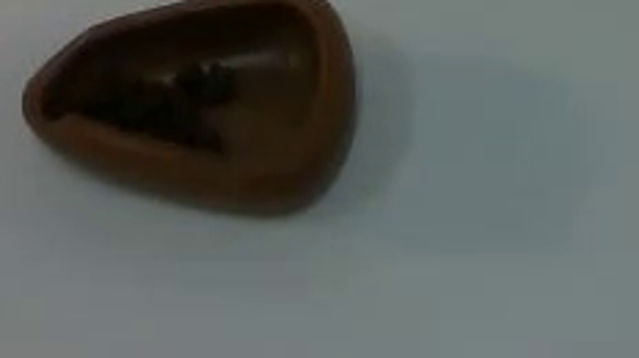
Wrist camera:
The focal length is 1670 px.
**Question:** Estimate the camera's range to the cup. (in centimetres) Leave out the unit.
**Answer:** 50.1

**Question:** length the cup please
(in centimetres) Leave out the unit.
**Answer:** 9.7

